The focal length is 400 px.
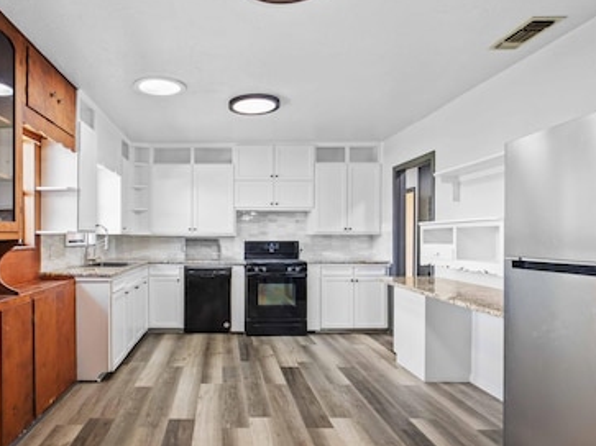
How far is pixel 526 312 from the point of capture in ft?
6.33

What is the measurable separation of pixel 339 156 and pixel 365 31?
9.70ft

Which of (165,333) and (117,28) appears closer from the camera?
(117,28)

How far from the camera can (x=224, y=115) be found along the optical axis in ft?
13.0

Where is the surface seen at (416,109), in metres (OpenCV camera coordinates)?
(1.04, -1.07, 4.19)

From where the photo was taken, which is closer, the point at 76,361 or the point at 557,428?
the point at 557,428

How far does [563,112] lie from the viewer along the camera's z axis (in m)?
2.82

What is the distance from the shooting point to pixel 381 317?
5202mm

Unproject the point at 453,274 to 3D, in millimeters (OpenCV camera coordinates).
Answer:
(1301, 470, 3917)

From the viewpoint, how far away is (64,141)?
109 inches

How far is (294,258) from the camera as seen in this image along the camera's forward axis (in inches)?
215

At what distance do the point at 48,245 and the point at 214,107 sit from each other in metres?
1.93

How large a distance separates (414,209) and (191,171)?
277 centimetres

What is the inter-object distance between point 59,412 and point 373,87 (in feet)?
11.1

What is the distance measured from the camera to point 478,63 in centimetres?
313

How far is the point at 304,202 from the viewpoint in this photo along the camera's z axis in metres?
5.33

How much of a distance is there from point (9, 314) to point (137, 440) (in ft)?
3.43

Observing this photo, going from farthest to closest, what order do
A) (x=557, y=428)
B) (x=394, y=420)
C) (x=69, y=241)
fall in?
(x=69, y=241)
(x=394, y=420)
(x=557, y=428)

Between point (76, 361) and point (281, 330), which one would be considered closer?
point (76, 361)

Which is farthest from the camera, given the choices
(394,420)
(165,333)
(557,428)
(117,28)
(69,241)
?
(165,333)

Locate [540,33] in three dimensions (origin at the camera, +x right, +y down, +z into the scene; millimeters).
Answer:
(1346, -1094, 2735)

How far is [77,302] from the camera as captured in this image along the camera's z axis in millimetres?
2930

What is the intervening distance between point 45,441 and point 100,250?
2.72m
